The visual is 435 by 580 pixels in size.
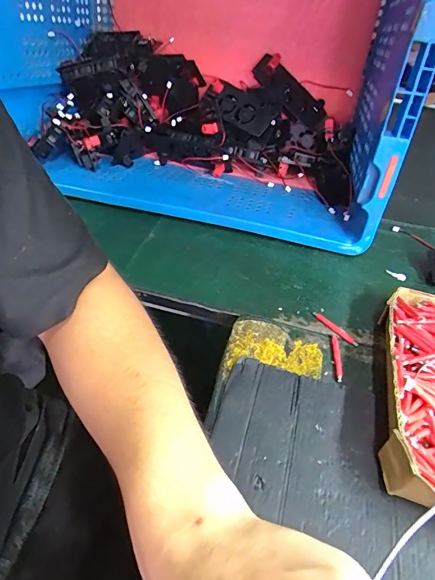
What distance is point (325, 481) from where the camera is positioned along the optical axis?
30.1cm

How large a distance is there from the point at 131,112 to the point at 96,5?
0.690 ft

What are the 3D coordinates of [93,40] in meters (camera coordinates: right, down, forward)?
(-0.222, -0.447, 0.700)

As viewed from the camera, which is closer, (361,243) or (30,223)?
(30,223)

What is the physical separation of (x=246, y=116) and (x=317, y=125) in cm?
13.4

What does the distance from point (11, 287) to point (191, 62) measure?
0.58 metres

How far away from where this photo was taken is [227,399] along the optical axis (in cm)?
34.5

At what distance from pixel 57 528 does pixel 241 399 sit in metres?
0.24

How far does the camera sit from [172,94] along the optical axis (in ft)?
2.24

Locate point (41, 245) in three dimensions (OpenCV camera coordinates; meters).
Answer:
(-0.117, -0.029, 0.259)

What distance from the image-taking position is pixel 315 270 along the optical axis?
1.665 feet

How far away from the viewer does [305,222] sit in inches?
21.86

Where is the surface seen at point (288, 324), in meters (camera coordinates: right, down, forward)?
(0.077, 0.037, 0.423)

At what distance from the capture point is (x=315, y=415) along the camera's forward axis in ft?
1.12

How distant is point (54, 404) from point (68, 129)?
413mm

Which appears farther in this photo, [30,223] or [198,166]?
[198,166]

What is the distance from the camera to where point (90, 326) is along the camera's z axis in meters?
0.28

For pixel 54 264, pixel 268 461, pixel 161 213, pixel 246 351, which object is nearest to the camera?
pixel 54 264

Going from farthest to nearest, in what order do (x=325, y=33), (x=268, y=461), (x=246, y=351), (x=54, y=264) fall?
(x=325, y=33), (x=246, y=351), (x=268, y=461), (x=54, y=264)

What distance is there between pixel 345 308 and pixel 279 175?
32.0cm

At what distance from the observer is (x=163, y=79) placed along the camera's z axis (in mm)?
680

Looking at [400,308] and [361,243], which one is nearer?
[400,308]

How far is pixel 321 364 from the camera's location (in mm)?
386
